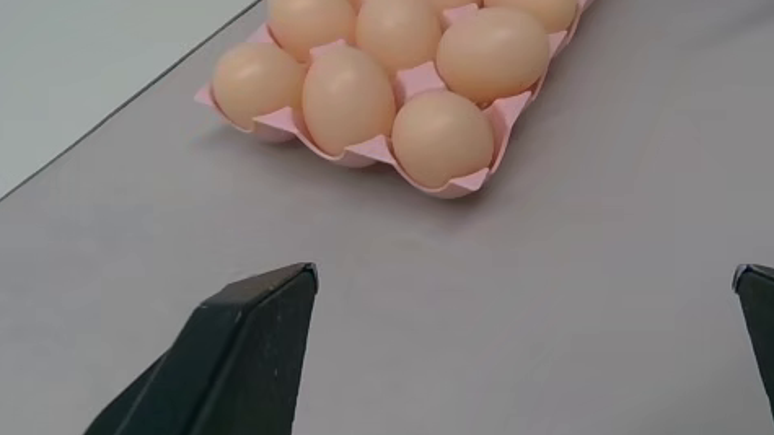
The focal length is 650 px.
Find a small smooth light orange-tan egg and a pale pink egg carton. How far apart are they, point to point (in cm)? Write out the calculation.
Small smooth light orange-tan egg: pixel (442, 140), depth ~ 24.4 cm
Pale pink egg carton: pixel (279, 127), depth ~ 25.7 cm
Gap across the image ~ 6.6 cm
Depth gap = 25.7 - 24.4 = 1.3 cm
Total distance = sqrt(gap across the image**2 + depth gap**2) = sqrt(6.6**2 + 1.3**2) = 6.7 cm
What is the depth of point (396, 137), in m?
0.25
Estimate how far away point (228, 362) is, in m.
0.07
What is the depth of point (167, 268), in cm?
24.8
